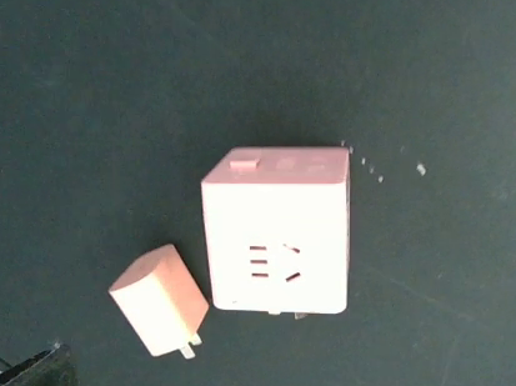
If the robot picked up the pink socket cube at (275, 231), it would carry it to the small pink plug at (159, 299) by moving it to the left in the frame.
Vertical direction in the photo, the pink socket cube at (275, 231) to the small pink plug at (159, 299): down.
